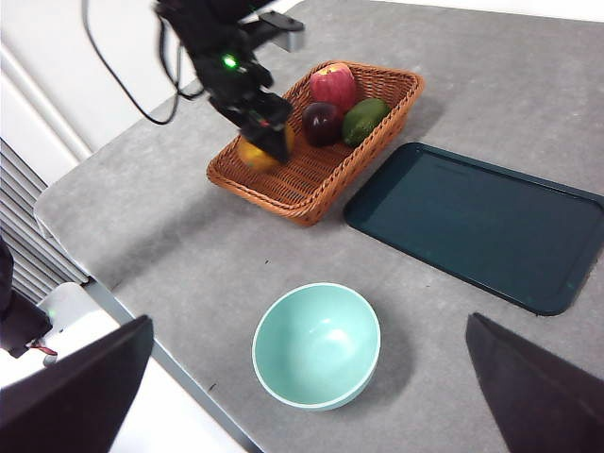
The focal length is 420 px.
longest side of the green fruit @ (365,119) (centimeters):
7.5
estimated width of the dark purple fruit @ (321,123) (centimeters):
5.6
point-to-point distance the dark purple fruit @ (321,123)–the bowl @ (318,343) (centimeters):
30.5
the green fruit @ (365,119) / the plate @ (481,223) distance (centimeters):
20.2
